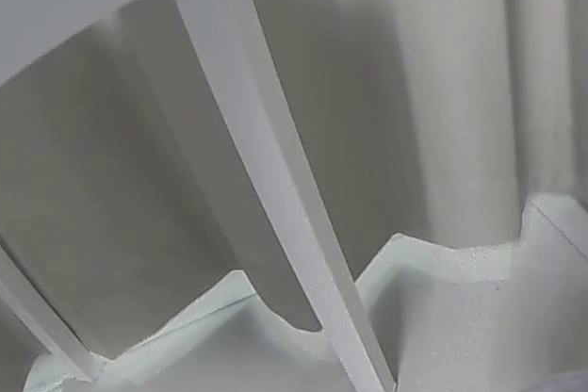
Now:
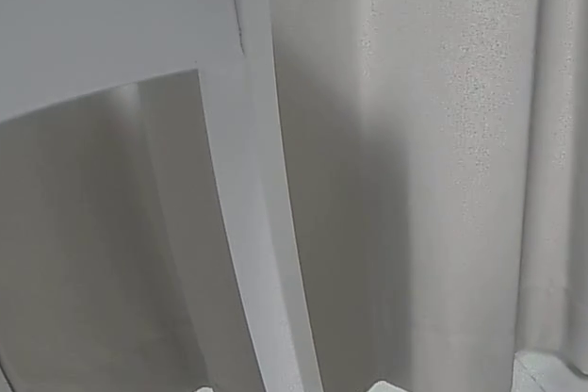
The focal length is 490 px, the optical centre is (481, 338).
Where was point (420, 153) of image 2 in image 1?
[402, 11]
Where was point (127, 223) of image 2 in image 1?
[130, 135]
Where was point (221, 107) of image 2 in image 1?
[197, 11]
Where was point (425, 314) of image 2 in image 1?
[431, 169]
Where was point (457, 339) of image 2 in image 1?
[466, 189]
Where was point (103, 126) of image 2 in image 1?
[92, 56]
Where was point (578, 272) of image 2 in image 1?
[579, 111]
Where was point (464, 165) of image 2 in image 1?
[448, 17]
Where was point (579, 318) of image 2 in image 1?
[586, 157]
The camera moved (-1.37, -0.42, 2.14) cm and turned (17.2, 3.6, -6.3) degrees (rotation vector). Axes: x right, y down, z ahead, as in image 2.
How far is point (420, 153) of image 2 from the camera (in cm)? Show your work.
Match in image 1: (402, 11)
Lens distortion: too large to triangulate
Depth by eye ~ 38.0 cm
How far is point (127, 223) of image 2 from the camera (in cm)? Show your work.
Match in image 1: (130, 135)
Lens distortion: too large to triangulate
Depth by eye ~ 37.0 cm
